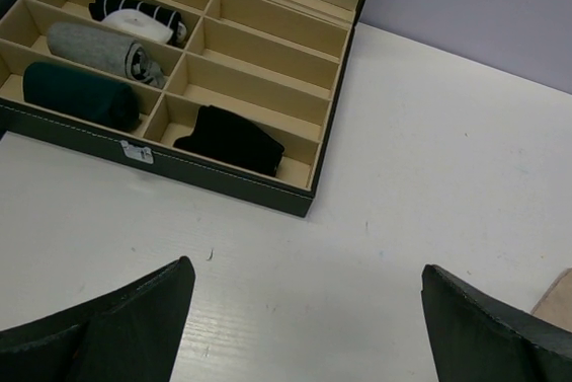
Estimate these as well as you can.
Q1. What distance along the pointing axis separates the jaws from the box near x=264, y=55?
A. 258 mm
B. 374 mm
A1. B

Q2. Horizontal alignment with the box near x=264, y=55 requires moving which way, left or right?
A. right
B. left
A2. B

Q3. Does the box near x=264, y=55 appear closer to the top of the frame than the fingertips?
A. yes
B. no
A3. A

